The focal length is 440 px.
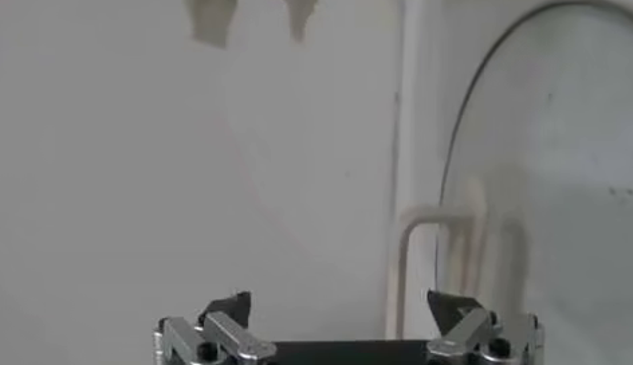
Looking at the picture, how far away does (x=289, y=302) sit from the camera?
2.175 ft

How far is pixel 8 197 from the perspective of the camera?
64.5 centimetres

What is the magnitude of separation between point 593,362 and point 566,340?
0.064 feet

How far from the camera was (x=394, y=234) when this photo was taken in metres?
0.60

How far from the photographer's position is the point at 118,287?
66.5 cm

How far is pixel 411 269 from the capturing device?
51.3 centimetres

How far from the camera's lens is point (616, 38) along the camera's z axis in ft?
0.57

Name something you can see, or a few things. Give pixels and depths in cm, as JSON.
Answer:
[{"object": "lid", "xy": [594, 185], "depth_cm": 18.6}]

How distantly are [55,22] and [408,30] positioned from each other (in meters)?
0.47

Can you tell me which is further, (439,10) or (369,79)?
(369,79)

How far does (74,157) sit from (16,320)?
0.923 ft

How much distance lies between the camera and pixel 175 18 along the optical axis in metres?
0.60

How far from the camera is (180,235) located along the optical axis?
2.133 ft

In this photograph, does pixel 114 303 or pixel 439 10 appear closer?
pixel 439 10

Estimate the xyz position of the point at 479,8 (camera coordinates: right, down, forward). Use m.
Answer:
(0.115, -0.122, 0.313)

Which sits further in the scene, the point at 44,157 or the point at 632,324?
the point at 44,157

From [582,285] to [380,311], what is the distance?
495 millimetres

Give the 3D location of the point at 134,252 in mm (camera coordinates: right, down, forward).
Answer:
(-273, 106, 656)
